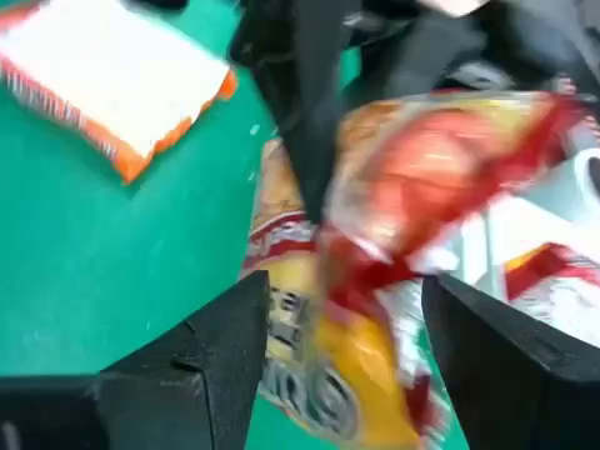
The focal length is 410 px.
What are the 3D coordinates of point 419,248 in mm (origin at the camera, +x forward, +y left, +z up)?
(107, -32, -6)

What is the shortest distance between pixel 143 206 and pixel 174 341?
20.1 cm

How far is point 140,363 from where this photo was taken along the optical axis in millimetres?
63

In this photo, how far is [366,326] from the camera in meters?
0.104

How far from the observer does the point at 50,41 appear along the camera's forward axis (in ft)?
0.809

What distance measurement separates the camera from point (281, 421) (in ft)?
0.746

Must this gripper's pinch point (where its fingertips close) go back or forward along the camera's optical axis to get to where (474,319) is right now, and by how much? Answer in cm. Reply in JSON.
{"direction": "back", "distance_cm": 3.2}

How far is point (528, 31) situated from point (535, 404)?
148mm

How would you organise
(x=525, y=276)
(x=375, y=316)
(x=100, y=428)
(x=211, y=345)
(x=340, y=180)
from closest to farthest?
1. (x=100, y=428)
2. (x=211, y=345)
3. (x=375, y=316)
4. (x=340, y=180)
5. (x=525, y=276)

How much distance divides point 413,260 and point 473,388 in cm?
3.6

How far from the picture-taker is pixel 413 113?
121 millimetres

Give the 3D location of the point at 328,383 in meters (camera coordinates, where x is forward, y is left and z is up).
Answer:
(0.108, -0.008, -0.042)

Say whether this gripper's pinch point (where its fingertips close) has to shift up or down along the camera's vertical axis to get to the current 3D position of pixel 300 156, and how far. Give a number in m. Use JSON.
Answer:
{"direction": "up", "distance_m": 0.040}

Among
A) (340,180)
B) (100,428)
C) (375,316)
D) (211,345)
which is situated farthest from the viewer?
(340,180)

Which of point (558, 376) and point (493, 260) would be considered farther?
point (493, 260)

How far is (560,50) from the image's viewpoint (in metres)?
0.158

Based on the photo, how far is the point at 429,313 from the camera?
0.326 feet

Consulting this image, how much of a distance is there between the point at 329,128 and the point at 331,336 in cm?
6.3

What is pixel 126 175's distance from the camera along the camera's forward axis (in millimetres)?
249

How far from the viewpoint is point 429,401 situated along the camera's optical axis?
9.7 centimetres

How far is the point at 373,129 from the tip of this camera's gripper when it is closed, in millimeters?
53

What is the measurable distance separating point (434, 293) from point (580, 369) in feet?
0.135

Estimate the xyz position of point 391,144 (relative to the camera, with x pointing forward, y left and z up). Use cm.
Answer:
(11.8, -2.7, 2.4)

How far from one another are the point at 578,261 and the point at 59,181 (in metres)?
0.303

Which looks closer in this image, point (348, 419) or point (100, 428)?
point (100, 428)

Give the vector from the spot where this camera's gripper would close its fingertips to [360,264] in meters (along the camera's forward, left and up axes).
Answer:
(0.001, -0.001, 0.008)
